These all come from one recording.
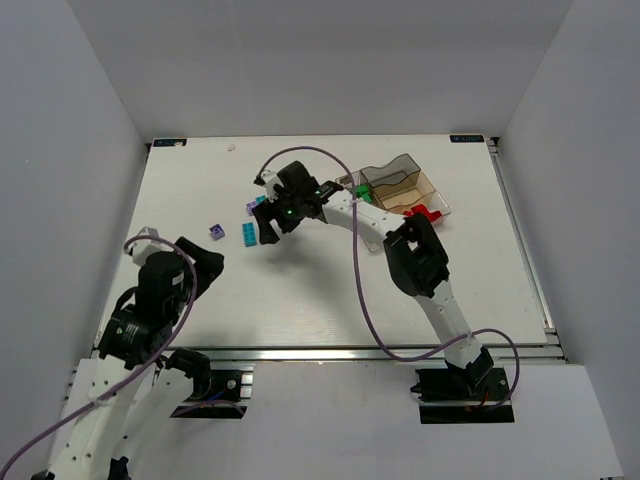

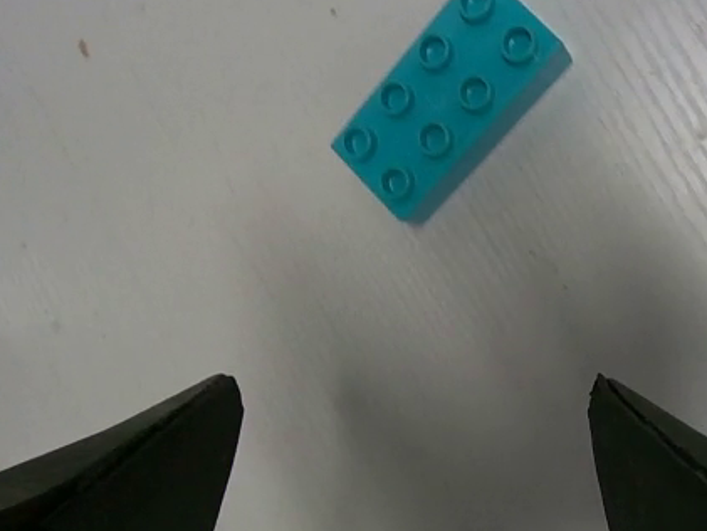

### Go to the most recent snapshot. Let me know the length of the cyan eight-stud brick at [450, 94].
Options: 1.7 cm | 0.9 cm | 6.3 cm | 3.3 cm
6.3 cm

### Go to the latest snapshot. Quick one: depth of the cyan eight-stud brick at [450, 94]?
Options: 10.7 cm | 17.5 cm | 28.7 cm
17.5 cm

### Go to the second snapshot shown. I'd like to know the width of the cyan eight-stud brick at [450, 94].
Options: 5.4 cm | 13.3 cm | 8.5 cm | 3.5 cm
3.5 cm

